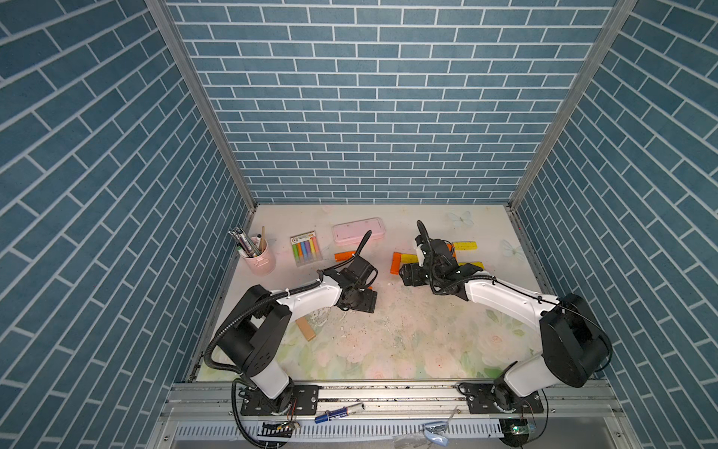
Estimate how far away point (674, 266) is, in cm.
60.8
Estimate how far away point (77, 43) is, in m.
0.517
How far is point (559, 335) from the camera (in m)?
0.438
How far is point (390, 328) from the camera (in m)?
0.883
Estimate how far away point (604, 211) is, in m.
0.786
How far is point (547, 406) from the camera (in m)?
0.700
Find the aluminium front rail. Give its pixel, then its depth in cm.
(202, 409), 74.0 cm
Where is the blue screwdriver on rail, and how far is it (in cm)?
(335, 414), 71.7 cm
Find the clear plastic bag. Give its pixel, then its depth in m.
(435, 431), 0.697 m
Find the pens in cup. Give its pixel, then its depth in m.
(245, 245), 0.932 m
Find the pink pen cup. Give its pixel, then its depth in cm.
(263, 264), 94.2 cm
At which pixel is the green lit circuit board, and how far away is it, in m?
(516, 431), 0.714 m
